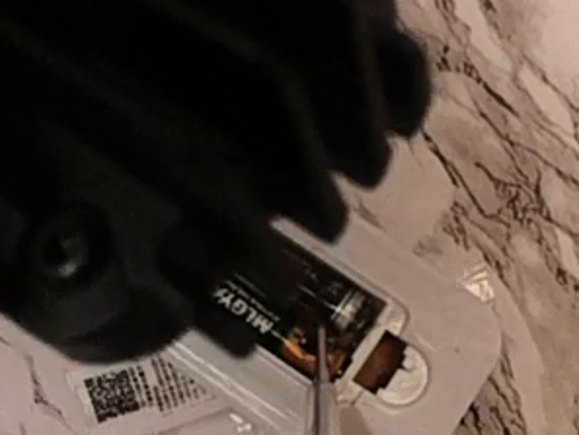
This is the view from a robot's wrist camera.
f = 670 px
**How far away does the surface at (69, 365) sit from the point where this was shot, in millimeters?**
149 millimeters

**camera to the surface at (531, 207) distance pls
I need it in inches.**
7.0 inches

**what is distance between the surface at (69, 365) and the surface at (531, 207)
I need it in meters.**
0.128 meters

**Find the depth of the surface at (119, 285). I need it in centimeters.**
3.5 centimeters

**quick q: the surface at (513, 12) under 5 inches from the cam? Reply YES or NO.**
NO

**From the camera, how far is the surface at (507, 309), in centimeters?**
16.9 centimeters

